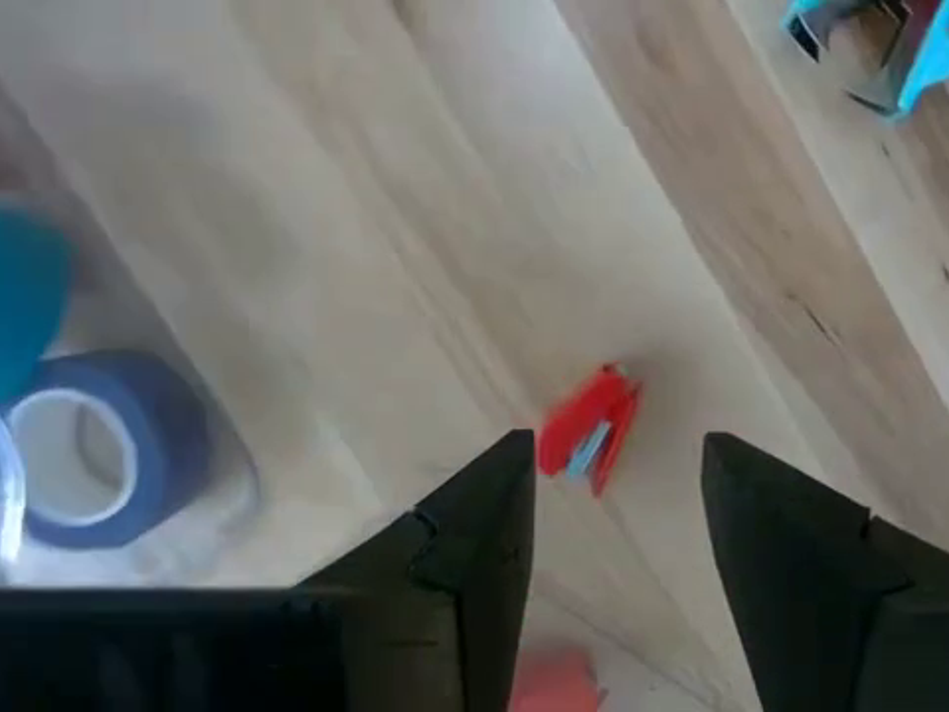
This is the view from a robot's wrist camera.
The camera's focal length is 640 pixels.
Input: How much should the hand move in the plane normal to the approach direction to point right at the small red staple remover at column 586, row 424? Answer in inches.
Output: left: 0.2, then down: 1.2
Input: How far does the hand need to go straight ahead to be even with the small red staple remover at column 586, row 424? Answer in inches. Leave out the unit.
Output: 3.2
